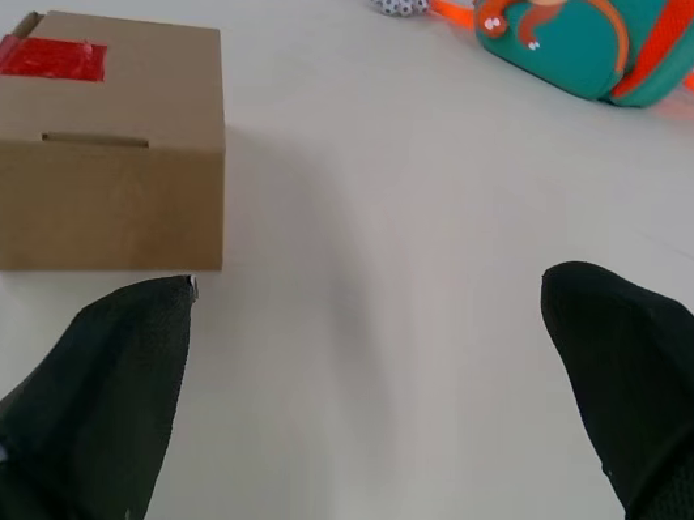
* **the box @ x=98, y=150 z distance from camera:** 17.1 centimeters
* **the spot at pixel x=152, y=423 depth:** 7.7 centimeters
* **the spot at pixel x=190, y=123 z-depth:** 18.5 centimeters
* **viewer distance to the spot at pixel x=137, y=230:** 19.6 centimeters
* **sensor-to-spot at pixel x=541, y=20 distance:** 50.7 centimeters
